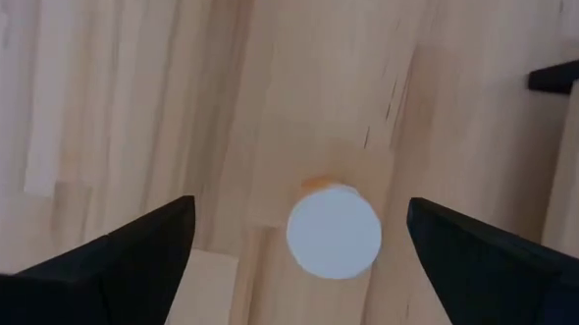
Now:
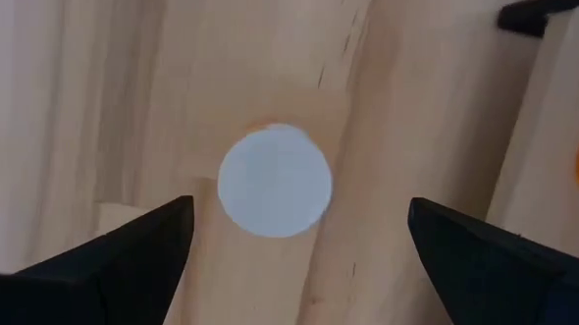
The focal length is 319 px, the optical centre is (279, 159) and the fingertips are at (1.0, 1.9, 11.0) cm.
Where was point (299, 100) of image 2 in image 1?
[349, 158]
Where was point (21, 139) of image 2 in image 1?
[125, 191]
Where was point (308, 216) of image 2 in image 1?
[362, 259]
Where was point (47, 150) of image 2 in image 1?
[143, 200]
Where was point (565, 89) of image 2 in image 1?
out of view
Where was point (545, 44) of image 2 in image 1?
[573, 103]
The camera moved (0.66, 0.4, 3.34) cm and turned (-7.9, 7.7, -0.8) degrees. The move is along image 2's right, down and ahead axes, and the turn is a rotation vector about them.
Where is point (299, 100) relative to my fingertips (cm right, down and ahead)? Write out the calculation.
Same point in image 1: (349, 158)
Lens distortion: small
With the camera's turn undone = (349, 158) rotated by (7.9, -7.7, 0.8) degrees = (306, 115)
Disparity in y = 115 - 100 = 15 px
Pixels from centre = 115 - 159 = -44 px
Depth = (focal length * move down - pixels from centre * move ahead) / disparity = (319 * 0.4 - (-44) * 3.34) / 15 = (127.6 - (-146.96)) / 15 = 274.56 / 15 = 18.3 cm
Right of the camera = (x - centre x) * depth / focal length = (299 - 279) * 18.3 / 319 = 1.1 cm
Down from the camera = (y - centre y) * depth / focal length = (100 - 159) * 18.3 / 319 = -3.4 cm
Offset = (right, down, depth) - fingertips = (1.1, -3.4, 18.3) - (1.0, 1.9, 11.0) = (0.1, -5.3, 7.3) cm
Between the fingers? no
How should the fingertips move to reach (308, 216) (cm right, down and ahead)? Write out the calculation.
Same point in image 1: (362, 259)
Lens distortion: small
With the camera's turn undone = (362, 259) rotated by (7.9, -7.7, 0.8) degrees = (315, 211)
Disparity in x = 315 - 308 = 7 px, too small to triangulate
Estimated depth: about 12.5 cm
Right of the camera = (x - centre x) * depth / focal length = (308 - 279) * 12.5 / 319 = 1.1 cm
Down from the camera = (y - centre y) * depth / focal length = (216 - 159) * 12.5 / 319 = 2.2 cm
Offset = (right, down, depth) - fingertips = (1.1, 2.2, 12.5) - (1.0, 1.9, 11.0) = (0.1, 0.3, 1.5) cm
Between the fingers? maybe
